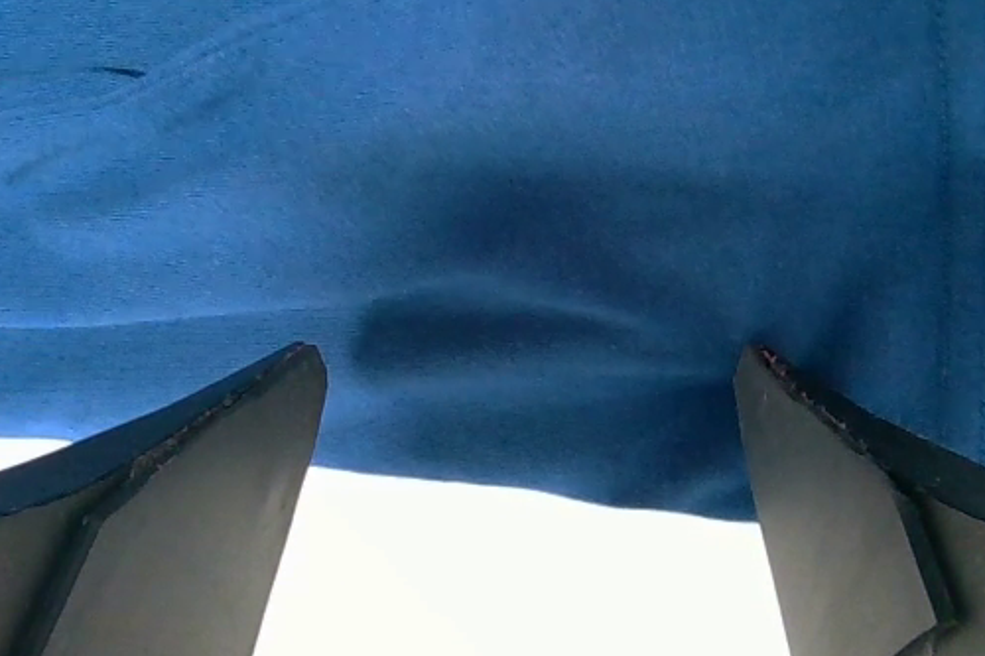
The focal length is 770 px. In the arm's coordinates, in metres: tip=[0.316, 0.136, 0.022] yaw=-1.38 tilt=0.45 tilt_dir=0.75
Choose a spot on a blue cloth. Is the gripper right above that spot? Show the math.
Blue cloth: at (528, 103)
Spot straight below the gripper: (530, 361)
Gap right in the picture ≈ 0.001 m
Gap up in the picture ≈ 0.052 m
Picture right, in the arm's axes = (cos(yaw), sin(yaw)) = (cos(-1.38), sin(-1.38)) = (0.190, -0.982)
Picture up, in the arm's axes = (-sin(yaw), cos(yaw)) = (0.982, 0.190)
Move = gap right × picture right + gap up × picture up = 0.001 × (0.190, -0.982) + 0.052 × (0.982, 0.190) = (0.051, 0.009) m
Target = tip + move = (0.316, 0.136) + (0.051, 0.009) = (0.367, 0.145) m
Distance to move = √(0.051² + 0.009²) = 0.052 m
Lined up (within 0.02 m)? 0.052 ≥ 0.02, so no
